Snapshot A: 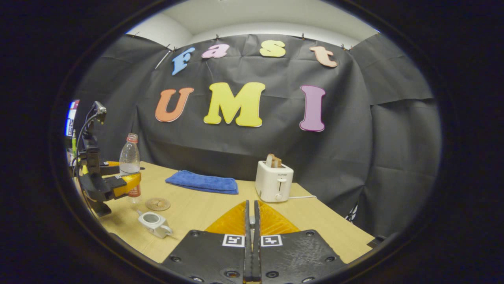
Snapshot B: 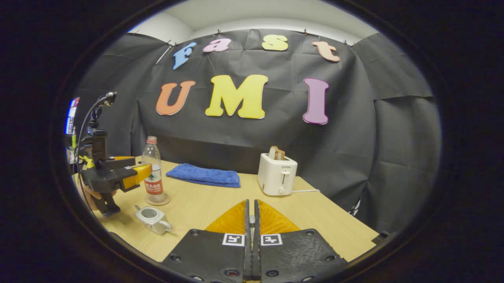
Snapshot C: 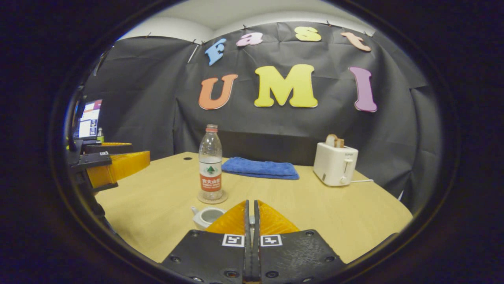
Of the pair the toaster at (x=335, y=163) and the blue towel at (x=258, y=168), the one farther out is the blue towel.
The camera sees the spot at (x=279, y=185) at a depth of 47.5 centimeters.
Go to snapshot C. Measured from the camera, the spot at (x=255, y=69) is 65.8 centimeters away.
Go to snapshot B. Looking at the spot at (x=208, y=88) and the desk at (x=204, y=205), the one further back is the spot at (x=208, y=88).
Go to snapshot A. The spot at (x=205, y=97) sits 74.3 centimeters from the camera.
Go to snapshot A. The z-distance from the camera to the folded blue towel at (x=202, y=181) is 63.2 centimeters.
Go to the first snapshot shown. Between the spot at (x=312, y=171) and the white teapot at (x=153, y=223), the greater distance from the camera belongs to the spot at (x=312, y=171).
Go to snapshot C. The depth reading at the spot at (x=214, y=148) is 31.2 centimeters.
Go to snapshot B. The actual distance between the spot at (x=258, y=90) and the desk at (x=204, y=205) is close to 68.0 centimeters.
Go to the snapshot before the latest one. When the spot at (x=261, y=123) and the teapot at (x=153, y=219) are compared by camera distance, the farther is the spot at (x=261, y=123).
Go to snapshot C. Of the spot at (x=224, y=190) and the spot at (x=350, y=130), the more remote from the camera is the spot at (x=350, y=130).
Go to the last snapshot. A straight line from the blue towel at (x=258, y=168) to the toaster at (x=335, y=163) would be 34.2 centimeters long.
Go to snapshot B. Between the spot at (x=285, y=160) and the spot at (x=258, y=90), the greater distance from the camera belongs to the spot at (x=258, y=90).
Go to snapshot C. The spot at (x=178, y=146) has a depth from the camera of 94.8 centimeters.
